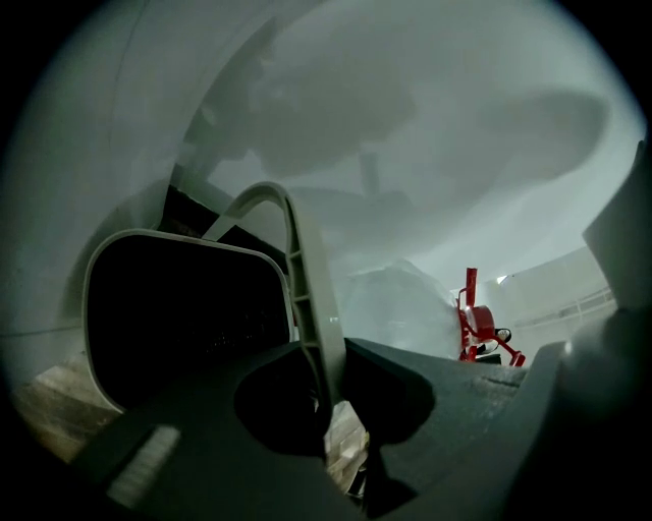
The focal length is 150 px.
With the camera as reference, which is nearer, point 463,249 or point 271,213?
point 271,213

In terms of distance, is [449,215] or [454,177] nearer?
[454,177]

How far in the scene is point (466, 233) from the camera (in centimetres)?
28.9

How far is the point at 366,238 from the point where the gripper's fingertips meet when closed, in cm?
25.5

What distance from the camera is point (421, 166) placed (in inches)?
6.92

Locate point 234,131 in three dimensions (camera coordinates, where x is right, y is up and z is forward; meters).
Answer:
(-0.116, 0.162, 0.138)

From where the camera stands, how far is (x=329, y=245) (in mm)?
357

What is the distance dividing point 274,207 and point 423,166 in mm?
245

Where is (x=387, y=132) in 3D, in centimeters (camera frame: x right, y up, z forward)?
(7.0, 15.5, 14.4)

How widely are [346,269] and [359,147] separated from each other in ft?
1.12

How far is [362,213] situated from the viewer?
26.5 centimetres

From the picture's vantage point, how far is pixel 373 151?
167mm

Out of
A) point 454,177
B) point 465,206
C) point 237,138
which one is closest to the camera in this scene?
point 237,138

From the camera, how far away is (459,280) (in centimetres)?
53.9

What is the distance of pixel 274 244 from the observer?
0.35 meters

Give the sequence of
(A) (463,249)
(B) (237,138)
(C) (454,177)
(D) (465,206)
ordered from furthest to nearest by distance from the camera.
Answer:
(A) (463,249) > (D) (465,206) > (C) (454,177) > (B) (237,138)

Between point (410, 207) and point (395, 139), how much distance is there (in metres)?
0.12

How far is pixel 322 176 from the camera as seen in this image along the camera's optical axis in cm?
20.3

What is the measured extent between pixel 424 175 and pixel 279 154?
0.21m

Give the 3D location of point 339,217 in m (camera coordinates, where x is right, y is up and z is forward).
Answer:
(0.021, 0.084, 0.276)

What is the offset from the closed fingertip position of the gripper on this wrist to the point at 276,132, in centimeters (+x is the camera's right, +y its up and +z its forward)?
(-7.0, 21.0, 3.7)

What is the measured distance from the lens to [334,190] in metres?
0.23

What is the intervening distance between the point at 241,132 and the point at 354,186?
0.17 meters

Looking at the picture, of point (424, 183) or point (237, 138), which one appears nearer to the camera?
point (237, 138)

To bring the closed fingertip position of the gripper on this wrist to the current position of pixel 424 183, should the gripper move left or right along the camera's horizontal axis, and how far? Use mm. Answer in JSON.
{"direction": "right", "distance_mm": 140}

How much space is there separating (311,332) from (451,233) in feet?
1.23
